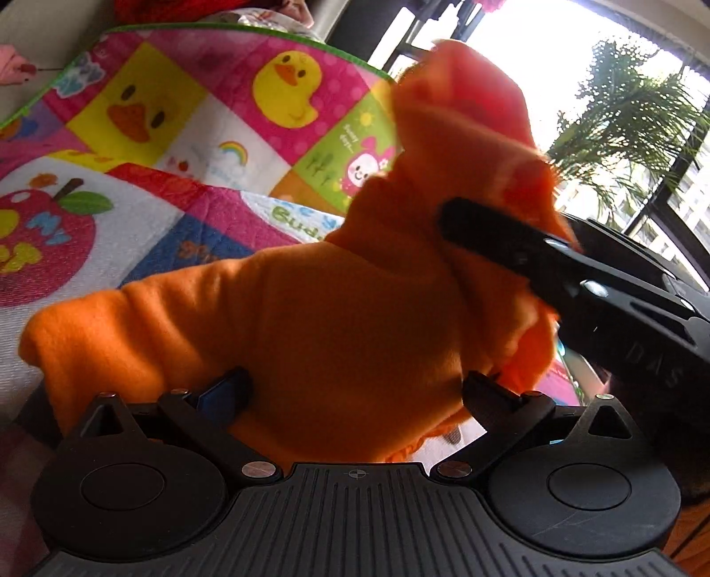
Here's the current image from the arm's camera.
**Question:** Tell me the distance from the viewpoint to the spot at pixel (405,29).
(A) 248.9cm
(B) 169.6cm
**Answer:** A

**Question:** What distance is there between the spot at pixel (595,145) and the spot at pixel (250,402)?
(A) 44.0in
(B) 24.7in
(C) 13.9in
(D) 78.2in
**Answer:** D

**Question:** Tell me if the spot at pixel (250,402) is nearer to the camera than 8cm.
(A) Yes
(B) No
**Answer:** B

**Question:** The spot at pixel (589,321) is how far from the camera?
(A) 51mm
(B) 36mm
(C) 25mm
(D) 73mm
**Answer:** D

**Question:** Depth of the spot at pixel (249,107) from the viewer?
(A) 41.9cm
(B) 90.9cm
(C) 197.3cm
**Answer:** A

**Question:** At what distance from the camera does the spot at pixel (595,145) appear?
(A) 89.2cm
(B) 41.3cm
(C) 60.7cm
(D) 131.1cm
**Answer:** D

